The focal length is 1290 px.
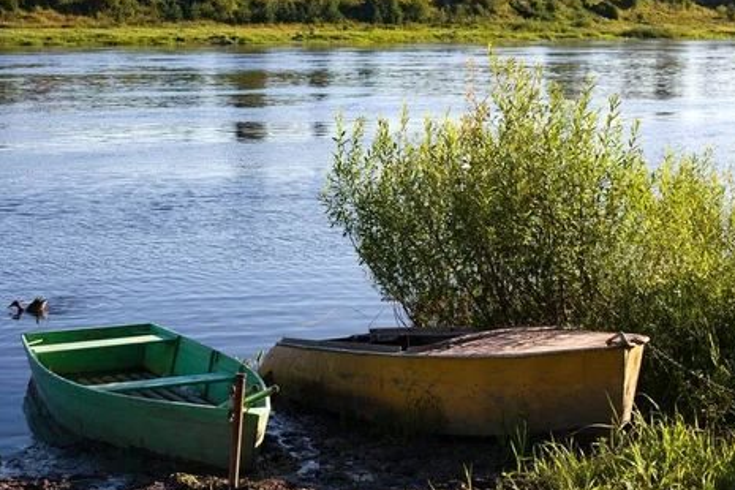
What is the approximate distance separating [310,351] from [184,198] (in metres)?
13.0

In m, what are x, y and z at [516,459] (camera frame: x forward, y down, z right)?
(9.80, 1.62, 1.13)

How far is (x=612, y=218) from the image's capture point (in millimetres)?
11405

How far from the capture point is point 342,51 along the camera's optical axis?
78256 mm

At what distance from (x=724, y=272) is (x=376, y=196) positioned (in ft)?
10.9

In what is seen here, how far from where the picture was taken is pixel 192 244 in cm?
1994

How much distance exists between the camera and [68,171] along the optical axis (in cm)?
2739

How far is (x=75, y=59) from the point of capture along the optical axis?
67269 millimetres

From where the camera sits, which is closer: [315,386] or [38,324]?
[315,386]

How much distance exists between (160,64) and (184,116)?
1035 inches

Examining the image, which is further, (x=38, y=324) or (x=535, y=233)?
(x=38, y=324)

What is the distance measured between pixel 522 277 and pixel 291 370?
7.43 ft

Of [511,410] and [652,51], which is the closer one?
[511,410]

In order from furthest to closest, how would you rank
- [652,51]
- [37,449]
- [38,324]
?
[652,51] > [38,324] > [37,449]

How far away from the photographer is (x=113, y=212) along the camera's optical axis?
22695 millimetres

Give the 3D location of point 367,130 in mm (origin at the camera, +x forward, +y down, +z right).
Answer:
(33075, -2930, 0)

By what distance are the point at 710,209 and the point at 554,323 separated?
1.82m

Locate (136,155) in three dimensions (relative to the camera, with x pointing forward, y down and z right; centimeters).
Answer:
(2965, -204, -527)

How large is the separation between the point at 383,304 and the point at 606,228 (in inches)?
201

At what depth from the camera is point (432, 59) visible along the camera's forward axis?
6679cm

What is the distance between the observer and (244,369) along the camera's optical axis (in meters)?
10.7

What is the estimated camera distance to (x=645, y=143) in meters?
29.4

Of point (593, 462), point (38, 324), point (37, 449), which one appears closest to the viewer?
point (593, 462)
